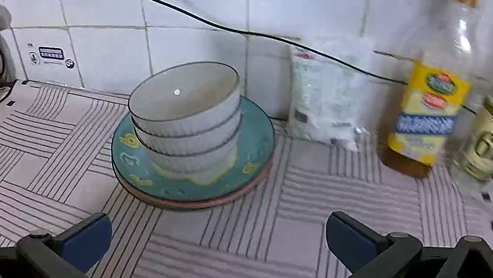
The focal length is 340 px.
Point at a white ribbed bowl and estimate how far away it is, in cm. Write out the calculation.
Position in the image: (186, 100)
Edge pixels: (130, 111), (239, 89)
Apparent size = √((239 − 130)² + (111 − 89)²) = 111 px
Physical size ≈ 11.7 cm
Distance = focal length × physical size / apparent size = 340 × 11.7 / 111 = 35.8 cm
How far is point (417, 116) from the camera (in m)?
0.357
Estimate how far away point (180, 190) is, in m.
0.375
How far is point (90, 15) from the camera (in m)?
0.476
